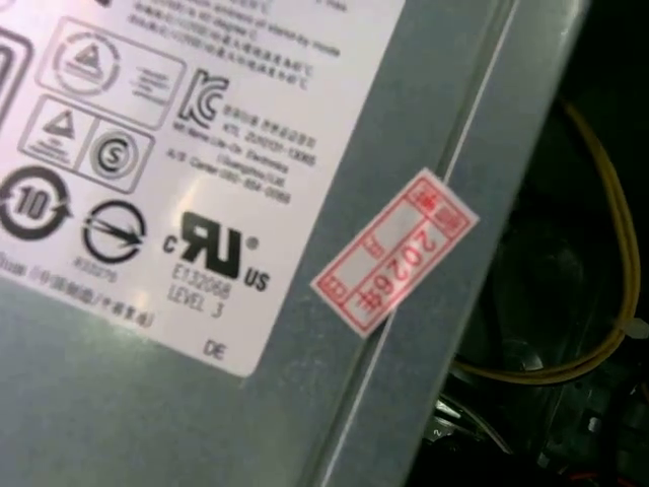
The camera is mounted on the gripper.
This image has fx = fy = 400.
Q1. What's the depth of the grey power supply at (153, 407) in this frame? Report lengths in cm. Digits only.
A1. 3.5

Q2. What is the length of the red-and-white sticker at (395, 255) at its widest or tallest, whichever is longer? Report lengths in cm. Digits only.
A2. 1.5

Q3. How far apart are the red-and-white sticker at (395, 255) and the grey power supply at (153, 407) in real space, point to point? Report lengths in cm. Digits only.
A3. 2.5

